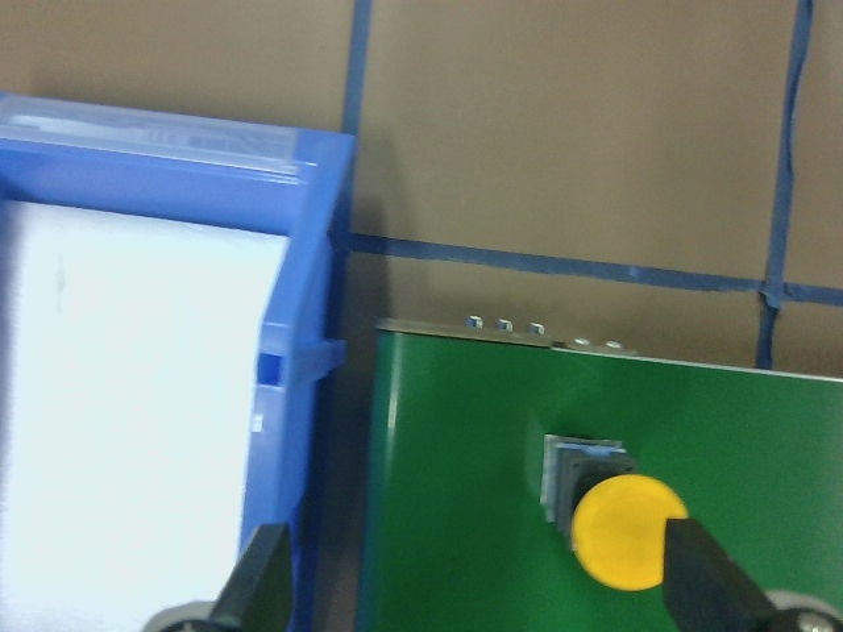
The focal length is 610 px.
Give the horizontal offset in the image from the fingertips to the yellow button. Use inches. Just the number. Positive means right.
2.2

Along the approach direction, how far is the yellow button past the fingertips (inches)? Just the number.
2.2

